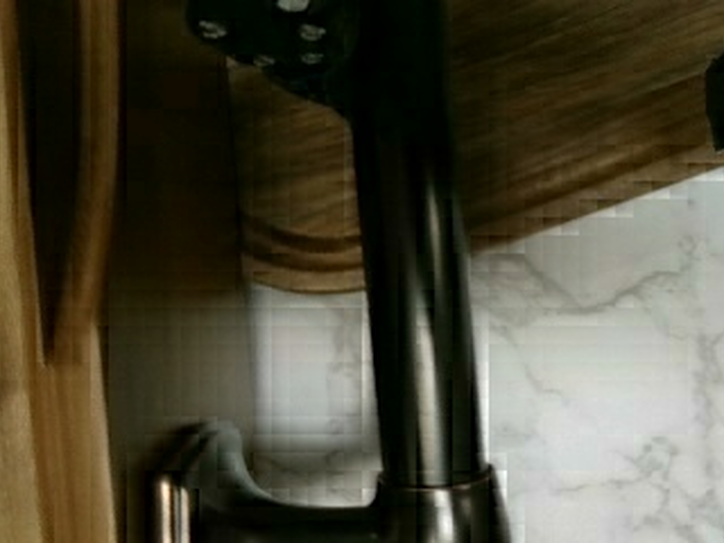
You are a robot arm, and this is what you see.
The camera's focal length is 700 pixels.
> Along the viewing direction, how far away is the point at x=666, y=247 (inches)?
I'd say 8.1 inches.
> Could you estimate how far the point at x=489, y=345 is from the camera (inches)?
It's roughly 8.3 inches from the lens.
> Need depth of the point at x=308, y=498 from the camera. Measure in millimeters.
Roughly 218 millimeters.
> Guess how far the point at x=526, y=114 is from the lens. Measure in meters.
The point at x=526, y=114 sits about 0.200 meters away.
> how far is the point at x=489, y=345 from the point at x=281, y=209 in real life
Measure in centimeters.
The distance is about 7.5 centimeters.
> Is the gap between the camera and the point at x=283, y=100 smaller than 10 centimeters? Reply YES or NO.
NO
